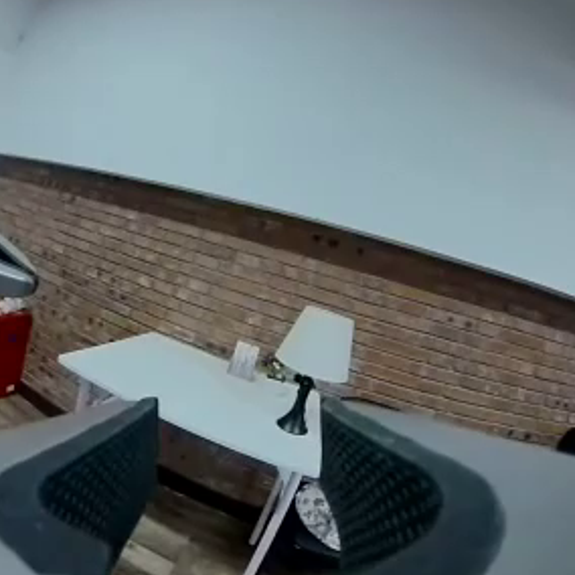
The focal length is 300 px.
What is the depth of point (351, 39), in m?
1.22
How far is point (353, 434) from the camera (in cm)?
7.5
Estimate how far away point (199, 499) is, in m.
1.22
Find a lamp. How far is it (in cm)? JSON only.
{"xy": [314, 347], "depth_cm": 77.8}
